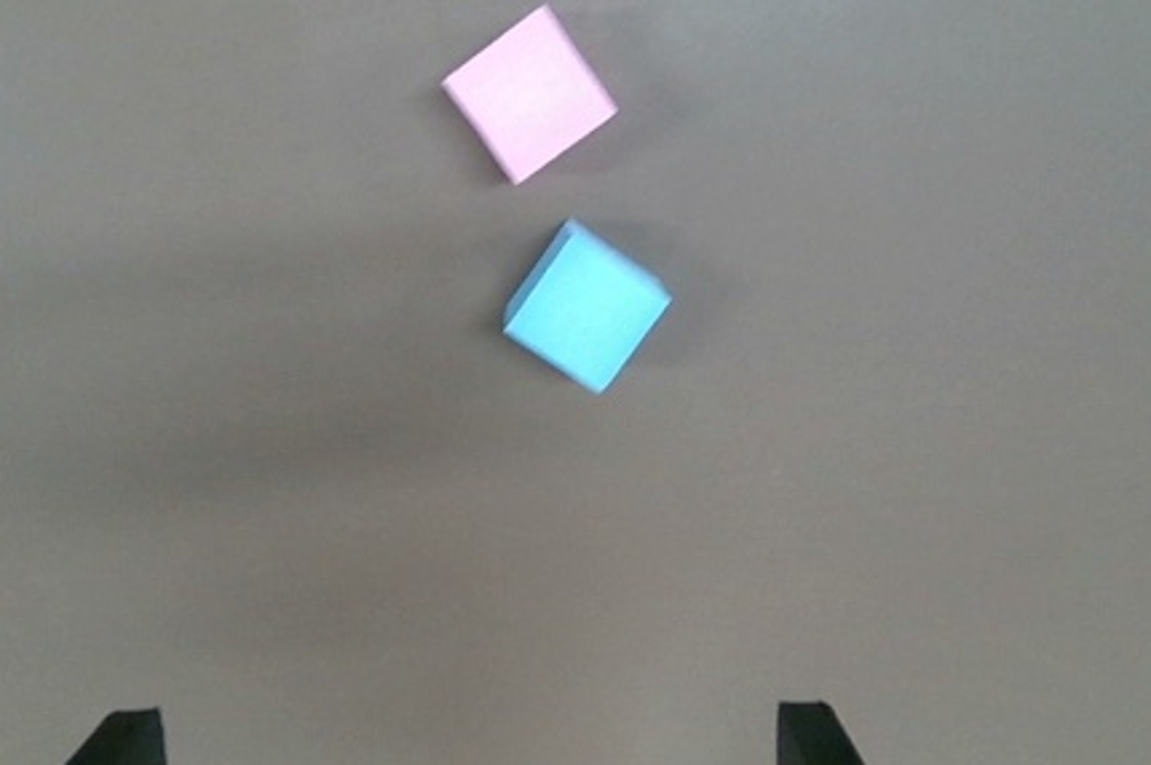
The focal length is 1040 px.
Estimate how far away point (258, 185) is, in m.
0.564
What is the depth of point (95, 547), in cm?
61.8
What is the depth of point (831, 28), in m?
0.542
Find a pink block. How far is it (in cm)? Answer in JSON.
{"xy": [525, 89], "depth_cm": 49.5}
